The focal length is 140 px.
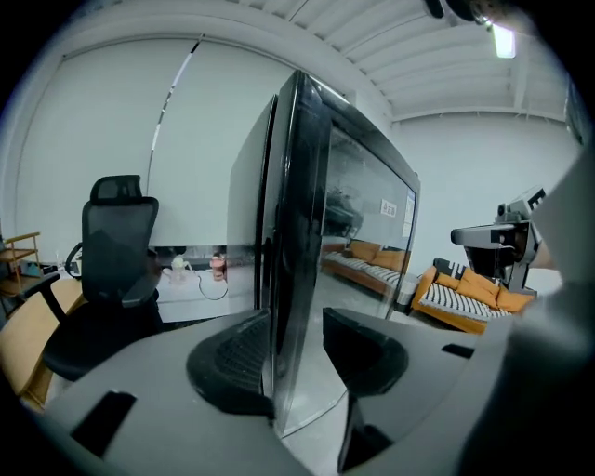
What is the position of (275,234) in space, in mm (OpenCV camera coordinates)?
(-16, -2, 101)

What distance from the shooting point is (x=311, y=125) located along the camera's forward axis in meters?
0.10

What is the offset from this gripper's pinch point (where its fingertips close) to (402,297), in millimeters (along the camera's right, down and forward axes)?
(1117, 590, 1114)

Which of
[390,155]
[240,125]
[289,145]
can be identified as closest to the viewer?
[289,145]

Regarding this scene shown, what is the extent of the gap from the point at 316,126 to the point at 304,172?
51 millimetres

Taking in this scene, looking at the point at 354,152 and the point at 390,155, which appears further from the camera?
the point at 390,155

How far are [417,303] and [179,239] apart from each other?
2.19 meters

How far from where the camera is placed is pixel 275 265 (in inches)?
4.35

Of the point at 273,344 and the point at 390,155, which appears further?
the point at 390,155

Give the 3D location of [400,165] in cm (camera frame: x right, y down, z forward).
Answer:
(16.5, -11.5, 17.9)

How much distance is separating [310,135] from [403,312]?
1.88 meters

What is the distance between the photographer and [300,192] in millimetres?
100

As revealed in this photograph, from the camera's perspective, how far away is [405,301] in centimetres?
120.8

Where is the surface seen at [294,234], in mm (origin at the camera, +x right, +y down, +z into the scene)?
(-2, -2, 103)

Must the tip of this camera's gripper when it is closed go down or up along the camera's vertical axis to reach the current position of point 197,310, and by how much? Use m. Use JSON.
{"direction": "down", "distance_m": 0.469}

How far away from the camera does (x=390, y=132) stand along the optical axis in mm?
1686

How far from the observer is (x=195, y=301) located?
0.80 meters

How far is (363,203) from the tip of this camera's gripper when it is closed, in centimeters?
11.1

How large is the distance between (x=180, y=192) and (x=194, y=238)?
13.83 inches

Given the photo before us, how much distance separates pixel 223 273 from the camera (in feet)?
3.05

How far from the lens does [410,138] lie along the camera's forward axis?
152.9cm

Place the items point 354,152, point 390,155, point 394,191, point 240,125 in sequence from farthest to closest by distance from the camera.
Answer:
point 240,125, point 394,191, point 390,155, point 354,152

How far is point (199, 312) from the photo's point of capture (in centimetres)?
82.0

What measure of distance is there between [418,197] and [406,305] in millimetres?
1541

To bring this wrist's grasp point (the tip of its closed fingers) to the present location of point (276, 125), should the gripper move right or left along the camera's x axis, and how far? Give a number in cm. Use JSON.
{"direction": "left", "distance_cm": 2.7}

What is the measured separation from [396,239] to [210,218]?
3.691ft

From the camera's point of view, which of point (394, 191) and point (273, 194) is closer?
point (273, 194)
